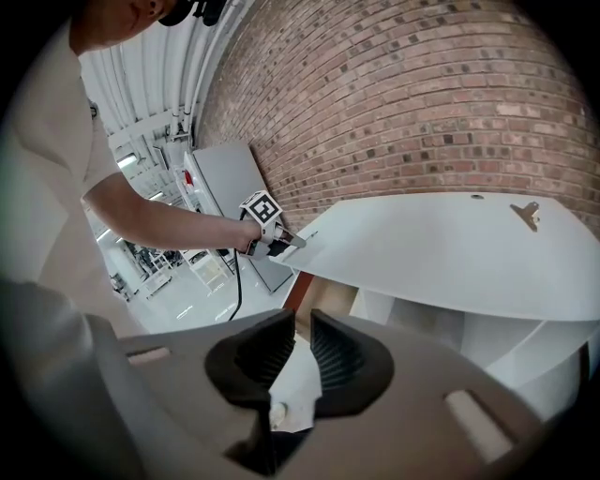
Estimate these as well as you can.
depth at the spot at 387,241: 0.37 meters
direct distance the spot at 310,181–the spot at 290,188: 0.26 meters
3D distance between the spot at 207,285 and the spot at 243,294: 0.87 meters
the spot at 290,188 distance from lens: 1.20 meters
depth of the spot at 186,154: 0.81 meters
